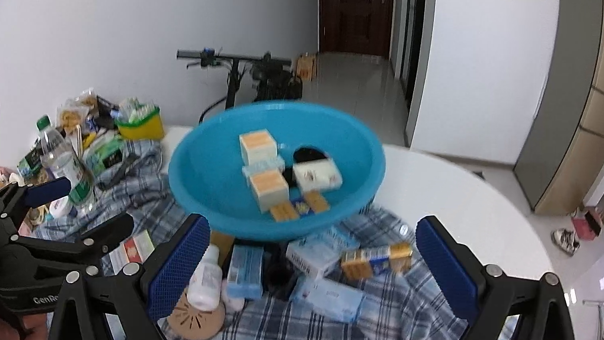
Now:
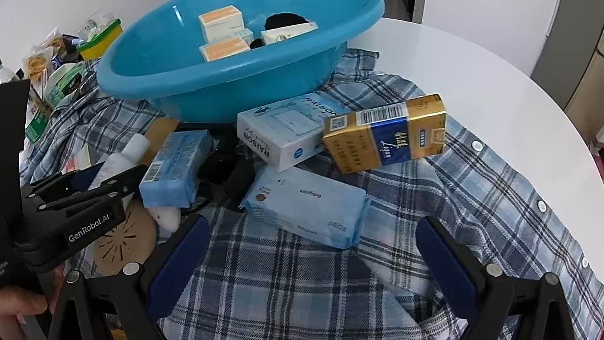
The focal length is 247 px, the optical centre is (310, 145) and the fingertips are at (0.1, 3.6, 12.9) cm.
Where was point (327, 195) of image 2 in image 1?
[341, 295]
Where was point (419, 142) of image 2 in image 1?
[396, 265]
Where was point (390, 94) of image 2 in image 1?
[382, 225]
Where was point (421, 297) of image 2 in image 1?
out of view
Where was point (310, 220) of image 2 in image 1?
[332, 308]
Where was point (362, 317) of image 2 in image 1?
out of view
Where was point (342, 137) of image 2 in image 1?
[352, 265]
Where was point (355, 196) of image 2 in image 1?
[357, 295]
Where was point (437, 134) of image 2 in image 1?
[407, 261]
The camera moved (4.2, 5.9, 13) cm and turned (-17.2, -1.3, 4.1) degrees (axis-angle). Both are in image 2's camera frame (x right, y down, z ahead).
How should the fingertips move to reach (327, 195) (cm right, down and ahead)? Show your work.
Match in image 1: (341, 295)
Lens distortion: too large to triangulate
Estimated depth ≈ 16.3 cm
Right of the camera = (x − centre x) × depth / focal length = (327 − 310) × 16.3 / 247 = 1.1 cm
Down from the camera = (y − centre y) × depth / focal length = (195 − 145) × 16.3 / 247 = 3.3 cm
From the fingertips = (right, down, depth) − fingertips = (1.1, 3.3, 16.3) − (0.1, 3.6, 12.9) = (1.0, -0.3, 3.4) cm
Between the fingers? no
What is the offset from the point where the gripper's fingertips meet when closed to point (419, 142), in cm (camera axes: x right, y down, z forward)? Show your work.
Match in image 1: (396, 265)
Lens distortion: too large to triangulate
Estimated depth ≈ 16.9 cm
Right of the camera ≈ 8.0 cm
Down from the camera ≈ -0.2 cm
From the fingertips = (right, down, depth) − fingertips = (8.0, -0.2, 16.9) − (0.1, 3.6, 12.9) = (7.9, -3.8, 4.0) cm
Between the fingers? no
